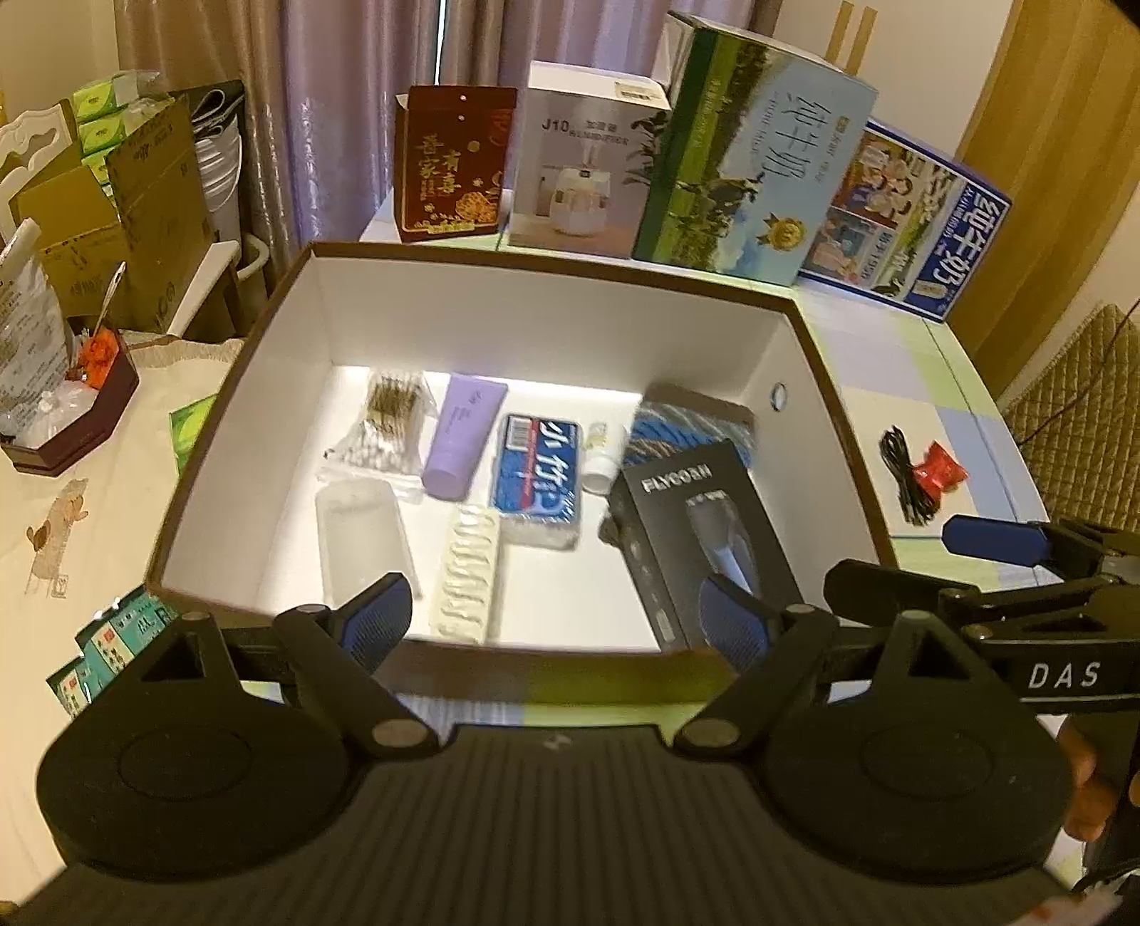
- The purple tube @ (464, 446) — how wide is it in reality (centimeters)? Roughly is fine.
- about 3 cm
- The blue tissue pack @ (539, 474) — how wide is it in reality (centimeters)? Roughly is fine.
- about 5 cm
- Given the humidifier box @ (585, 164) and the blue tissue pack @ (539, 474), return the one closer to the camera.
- the blue tissue pack
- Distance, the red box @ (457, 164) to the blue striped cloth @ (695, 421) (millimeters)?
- about 332 mm
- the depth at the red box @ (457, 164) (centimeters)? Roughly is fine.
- about 45 cm
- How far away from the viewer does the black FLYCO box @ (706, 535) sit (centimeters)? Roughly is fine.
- about 29 cm
